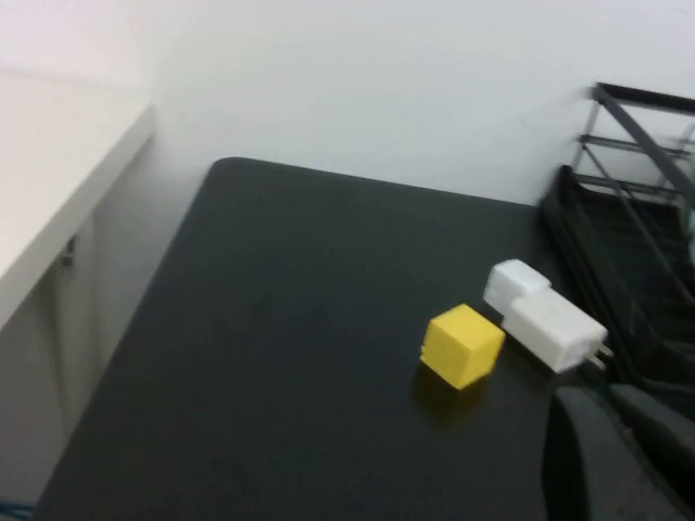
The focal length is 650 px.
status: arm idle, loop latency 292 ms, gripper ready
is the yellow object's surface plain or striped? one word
Plain
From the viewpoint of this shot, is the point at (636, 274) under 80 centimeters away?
yes
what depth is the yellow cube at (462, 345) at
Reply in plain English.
Around 43.1 centimeters.
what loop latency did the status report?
292 ms
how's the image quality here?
It's a bit soft and blurry, but bright enough to make things out.
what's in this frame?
A dark tabletop against a white wall, with a yellow cube, a white blocky object and a black rack on the right, plus a white surface on the left.
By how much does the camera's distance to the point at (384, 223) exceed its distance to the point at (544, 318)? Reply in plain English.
14.9 centimeters, approximately.
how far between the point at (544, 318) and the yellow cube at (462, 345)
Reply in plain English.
Around 8.5 centimeters, point to point.
